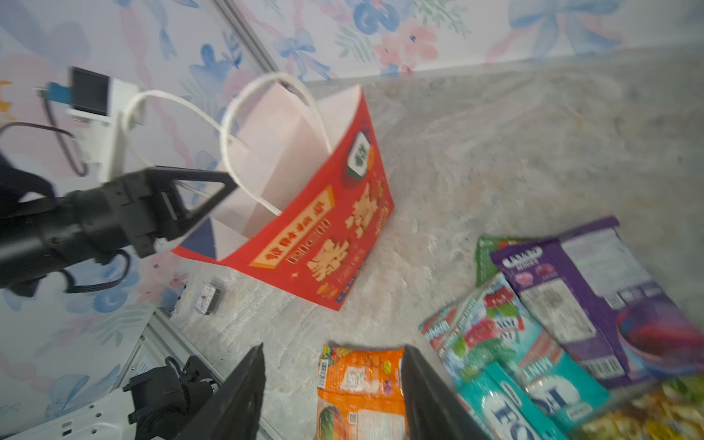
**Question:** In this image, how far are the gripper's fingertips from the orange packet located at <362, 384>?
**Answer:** about 307mm

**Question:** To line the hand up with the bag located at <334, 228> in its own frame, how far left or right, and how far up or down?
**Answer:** 4mm right; 48mm down

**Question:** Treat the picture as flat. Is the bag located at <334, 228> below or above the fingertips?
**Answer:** above

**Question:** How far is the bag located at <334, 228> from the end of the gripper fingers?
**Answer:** about 194mm

